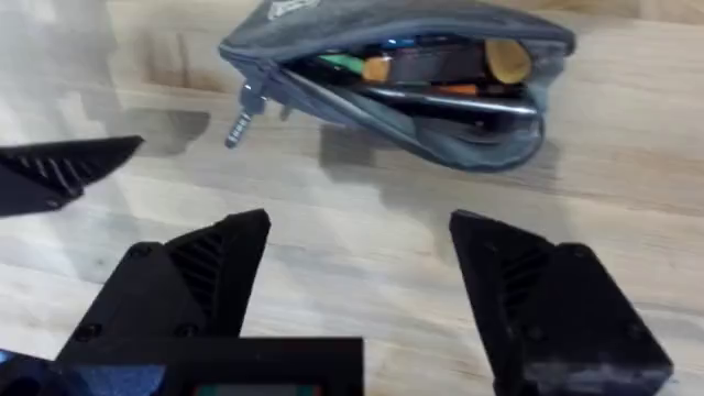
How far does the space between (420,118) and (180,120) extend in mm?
223

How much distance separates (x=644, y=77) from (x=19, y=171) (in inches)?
16.66

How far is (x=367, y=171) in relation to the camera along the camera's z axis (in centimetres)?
35.3

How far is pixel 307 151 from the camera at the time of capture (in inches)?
14.05

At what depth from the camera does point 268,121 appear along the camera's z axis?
35.4 centimetres

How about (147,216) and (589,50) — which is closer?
(589,50)

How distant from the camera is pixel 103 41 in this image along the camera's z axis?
35.7cm

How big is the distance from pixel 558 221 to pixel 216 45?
32.5 cm

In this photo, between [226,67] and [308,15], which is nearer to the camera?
[308,15]

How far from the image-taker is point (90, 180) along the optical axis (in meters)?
0.263

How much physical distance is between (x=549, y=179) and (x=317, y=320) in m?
0.258

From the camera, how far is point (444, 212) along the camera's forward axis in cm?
35.3

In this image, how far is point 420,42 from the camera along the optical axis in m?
0.278

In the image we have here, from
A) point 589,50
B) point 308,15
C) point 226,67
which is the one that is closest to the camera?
point 308,15

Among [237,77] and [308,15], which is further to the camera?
[237,77]

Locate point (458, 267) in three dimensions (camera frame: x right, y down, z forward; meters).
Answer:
(0.093, 0.069, 0.367)

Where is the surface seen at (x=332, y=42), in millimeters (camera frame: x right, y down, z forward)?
(-14, -86, 230)

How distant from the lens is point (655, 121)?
0.300 meters

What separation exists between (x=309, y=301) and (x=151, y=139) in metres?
0.220

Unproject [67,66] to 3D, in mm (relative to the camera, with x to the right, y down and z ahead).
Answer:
(-267, -117, 371)

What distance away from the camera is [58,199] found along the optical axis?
253 mm

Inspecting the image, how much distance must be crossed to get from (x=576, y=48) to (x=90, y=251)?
50.2 centimetres

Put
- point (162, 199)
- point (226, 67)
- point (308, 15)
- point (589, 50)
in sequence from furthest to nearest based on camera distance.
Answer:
point (162, 199) > point (226, 67) > point (589, 50) > point (308, 15)
